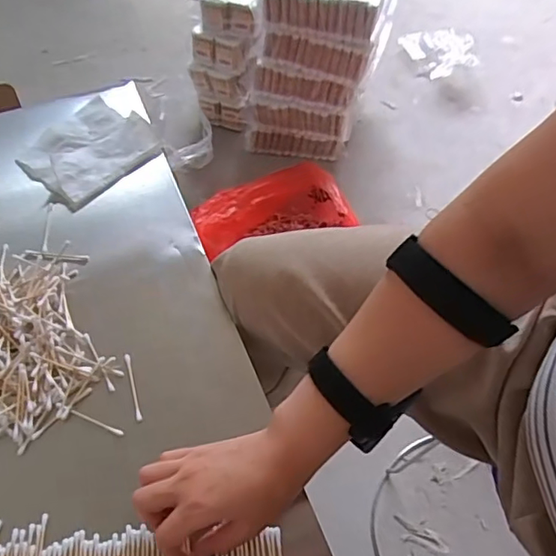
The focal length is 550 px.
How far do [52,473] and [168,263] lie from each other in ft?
0.834

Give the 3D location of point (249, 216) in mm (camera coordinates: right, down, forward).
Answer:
(-62, -116, 1087)

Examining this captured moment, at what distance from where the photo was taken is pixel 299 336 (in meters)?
0.527

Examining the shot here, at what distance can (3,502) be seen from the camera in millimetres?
435

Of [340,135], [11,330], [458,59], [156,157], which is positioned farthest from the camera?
[458,59]

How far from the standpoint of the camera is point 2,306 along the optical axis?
1.700ft

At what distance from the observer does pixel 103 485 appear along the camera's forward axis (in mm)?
456

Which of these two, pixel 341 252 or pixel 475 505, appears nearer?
pixel 341 252

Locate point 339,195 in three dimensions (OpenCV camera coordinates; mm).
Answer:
(109, -151, 1094)

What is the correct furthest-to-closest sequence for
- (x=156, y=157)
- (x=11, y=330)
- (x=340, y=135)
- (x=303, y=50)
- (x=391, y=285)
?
(x=340, y=135) > (x=303, y=50) > (x=156, y=157) > (x=11, y=330) > (x=391, y=285)

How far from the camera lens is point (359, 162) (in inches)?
50.50

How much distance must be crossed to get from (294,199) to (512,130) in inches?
22.34

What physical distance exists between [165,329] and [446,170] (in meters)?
0.935

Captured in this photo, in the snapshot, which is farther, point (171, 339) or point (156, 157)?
point (156, 157)

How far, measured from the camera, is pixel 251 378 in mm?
524

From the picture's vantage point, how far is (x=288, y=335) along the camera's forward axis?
1.734 feet

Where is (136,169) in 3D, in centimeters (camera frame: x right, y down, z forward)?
(-17.4, -12.8, 65.9)

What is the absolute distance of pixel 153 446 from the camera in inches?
18.99

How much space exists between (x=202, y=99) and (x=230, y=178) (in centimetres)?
18.5

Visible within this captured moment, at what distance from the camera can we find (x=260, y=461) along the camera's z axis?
40.1 cm

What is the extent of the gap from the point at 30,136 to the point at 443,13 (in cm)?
137.0

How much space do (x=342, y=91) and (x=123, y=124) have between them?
1.822ft
